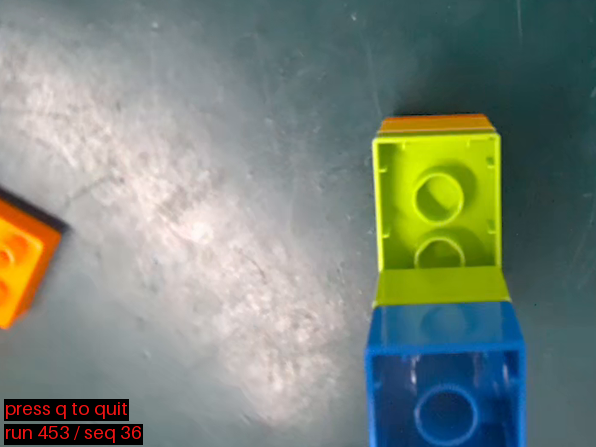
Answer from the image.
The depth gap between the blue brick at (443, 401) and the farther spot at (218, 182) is eight centimetres.
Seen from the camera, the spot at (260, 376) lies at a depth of twenty-two centimetres.
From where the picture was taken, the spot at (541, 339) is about nineteen centimetres away.
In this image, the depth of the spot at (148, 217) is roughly twenty-one centimetres.
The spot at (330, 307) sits twenty centimetres from the camera.
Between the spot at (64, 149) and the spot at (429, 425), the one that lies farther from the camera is the spot at (64, 149).
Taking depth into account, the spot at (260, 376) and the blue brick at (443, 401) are ten centimetres apart.
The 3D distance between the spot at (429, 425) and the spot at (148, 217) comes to twelve centimetres.
